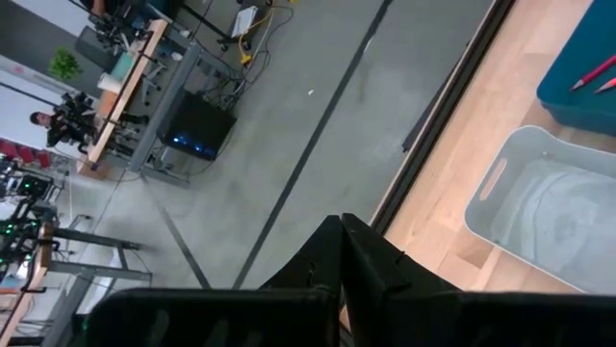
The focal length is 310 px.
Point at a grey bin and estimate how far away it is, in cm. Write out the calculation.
Pixel: (544, 213)
Edge pixels: (533, 265), (593, 150)
Apparent span = √((593 − 533)² + (265 − 150)²) = 130 px
Physical span ≈ 14.2 cm
Distance = focal length × physical span ÷ apparent span = 310 × 14.2 ÷ 130 = 33.9 cm
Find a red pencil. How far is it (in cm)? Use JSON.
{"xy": [602, 68], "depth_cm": 38.0}
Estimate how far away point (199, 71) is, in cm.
283.5
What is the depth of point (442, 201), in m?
0.46
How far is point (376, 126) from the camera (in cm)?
169.2
